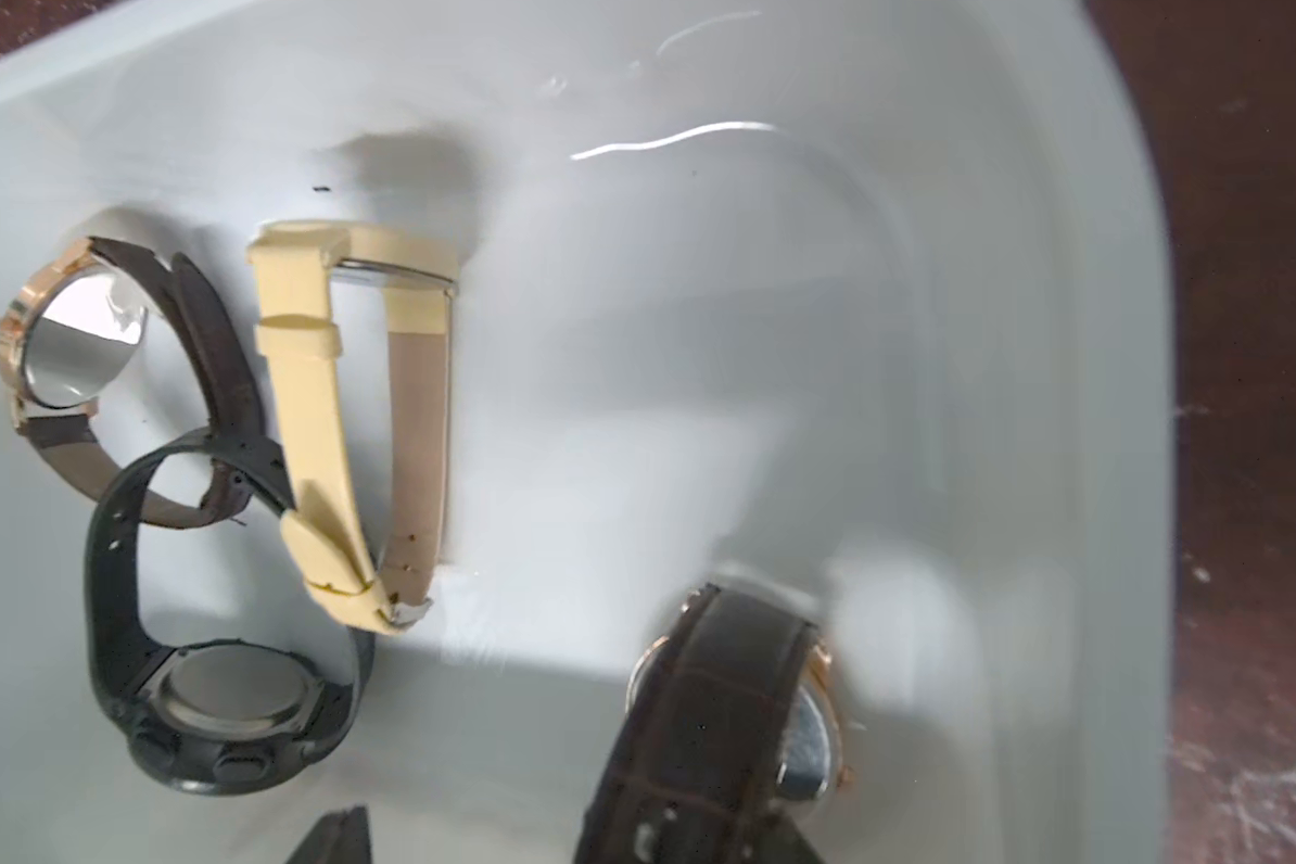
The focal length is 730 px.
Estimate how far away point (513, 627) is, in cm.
16.6
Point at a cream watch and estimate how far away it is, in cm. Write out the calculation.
Pixel: (373, 595)
Edge pixels: (333, 617), (354, 223)
Size in pixels = √((354 - 333)² + (617 - 223)²) = 395 px
True size ≈ 7.2 cm
Depth = focal length × true size / size in pixels = 730 × 7.2 / 395 = 13.3 cm
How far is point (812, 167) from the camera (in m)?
0.12
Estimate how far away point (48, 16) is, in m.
0.21
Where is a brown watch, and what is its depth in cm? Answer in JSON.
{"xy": [70, 332], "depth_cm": 17.9}
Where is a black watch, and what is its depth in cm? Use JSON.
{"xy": [207, 749], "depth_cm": 15.8}
